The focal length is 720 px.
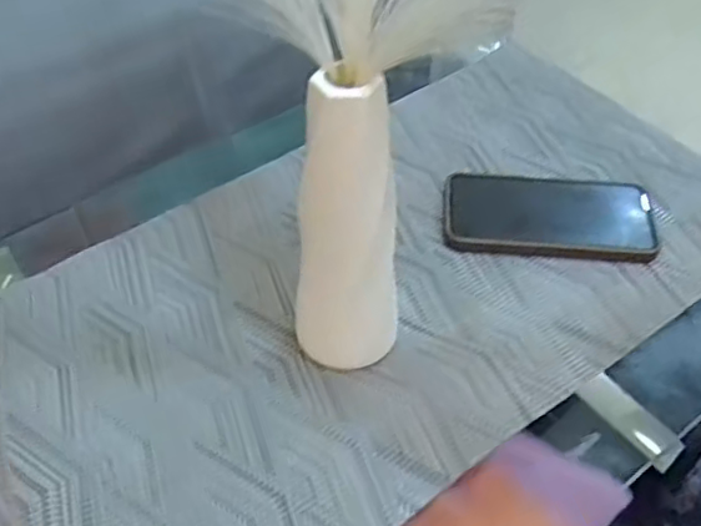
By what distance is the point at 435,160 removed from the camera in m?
0.641

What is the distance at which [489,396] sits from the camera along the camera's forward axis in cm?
46.8

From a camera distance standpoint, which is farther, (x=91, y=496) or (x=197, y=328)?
(x=197, y=328)

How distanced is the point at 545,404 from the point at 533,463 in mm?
41

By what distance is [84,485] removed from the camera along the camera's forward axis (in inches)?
16.77

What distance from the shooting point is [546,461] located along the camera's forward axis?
44.8 cm

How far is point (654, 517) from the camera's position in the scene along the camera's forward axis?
78.1 centimetres

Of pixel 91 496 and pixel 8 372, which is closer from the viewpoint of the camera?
pixel 91 496

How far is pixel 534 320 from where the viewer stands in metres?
0.522

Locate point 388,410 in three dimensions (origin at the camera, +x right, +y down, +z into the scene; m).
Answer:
(0.025, 0.095, 0.465)

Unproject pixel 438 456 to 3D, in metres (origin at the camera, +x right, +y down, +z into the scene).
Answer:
(0.053, 0.117, 0.436)

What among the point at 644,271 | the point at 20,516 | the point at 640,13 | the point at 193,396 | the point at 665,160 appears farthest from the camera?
the point at 640,13

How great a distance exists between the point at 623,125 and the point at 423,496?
0.420m

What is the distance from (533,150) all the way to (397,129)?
0.126 meters

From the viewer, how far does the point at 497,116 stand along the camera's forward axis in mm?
679

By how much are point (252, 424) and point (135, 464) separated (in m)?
0.075

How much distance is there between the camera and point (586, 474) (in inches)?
17.74

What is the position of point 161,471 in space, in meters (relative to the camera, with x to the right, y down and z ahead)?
(-0.115, 0.127, 0.438)

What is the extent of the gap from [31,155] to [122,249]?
0.258 meters

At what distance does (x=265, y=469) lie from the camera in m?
0.442

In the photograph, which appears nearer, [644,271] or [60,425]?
[60,425]

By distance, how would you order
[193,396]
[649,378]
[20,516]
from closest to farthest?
1. [20,516]
2. [193,396]
3. [649,378]

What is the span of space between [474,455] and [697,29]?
145.0cm
